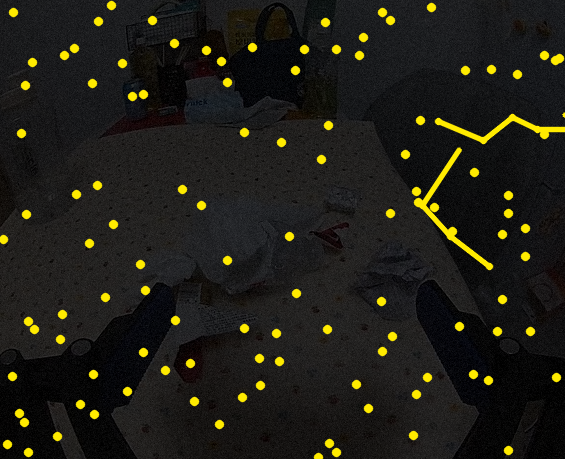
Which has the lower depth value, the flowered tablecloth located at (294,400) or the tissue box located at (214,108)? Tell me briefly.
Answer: That would be the flowered tablecloth.
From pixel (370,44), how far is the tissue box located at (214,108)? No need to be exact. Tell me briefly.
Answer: 0.72 meters or so.
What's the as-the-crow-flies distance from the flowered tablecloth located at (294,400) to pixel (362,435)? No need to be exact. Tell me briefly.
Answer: Roughly 0.06 meters in a straight line.
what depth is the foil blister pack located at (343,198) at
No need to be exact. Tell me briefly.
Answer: It's 0.37 meters away.
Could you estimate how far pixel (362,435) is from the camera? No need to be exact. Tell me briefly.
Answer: Somewhere near 0.17 meters.
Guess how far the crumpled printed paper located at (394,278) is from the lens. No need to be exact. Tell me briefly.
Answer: The crumpled printed paper located at (394,278) sits about 0.24 meters away.
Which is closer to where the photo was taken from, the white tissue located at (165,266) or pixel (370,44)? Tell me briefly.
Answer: It looks like the white tissue located at (165,266) is nearer.
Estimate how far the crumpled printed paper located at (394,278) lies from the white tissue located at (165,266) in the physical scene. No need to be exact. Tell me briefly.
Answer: I get 0.21 meters.
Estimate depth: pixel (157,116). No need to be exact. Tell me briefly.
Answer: Around 0.75 meters.
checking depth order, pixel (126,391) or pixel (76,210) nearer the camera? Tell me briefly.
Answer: The nearer one is pixel (126,391).
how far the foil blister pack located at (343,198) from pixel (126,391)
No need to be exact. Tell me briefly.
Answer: ~0.34 meters
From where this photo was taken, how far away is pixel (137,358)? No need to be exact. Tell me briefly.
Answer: Depth: 0.08 meters.
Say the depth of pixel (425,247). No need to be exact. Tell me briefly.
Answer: I'd estimate 0.33 meters.
